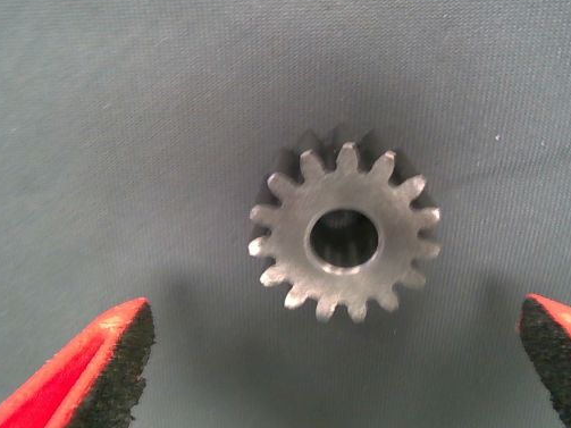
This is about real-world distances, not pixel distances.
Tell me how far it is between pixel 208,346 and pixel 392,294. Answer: Approx. 0.066 m.
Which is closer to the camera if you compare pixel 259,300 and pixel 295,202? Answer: Pixel 295,202.
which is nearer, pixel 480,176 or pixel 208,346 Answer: Pixel 480,176.
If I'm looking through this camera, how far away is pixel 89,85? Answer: Approx. 0.110 m.
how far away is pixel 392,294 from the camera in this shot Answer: Approx. 0.098 m.
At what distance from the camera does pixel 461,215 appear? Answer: Approx. 0.116 m.
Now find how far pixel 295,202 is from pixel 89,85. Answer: Approx. 0.062 m.
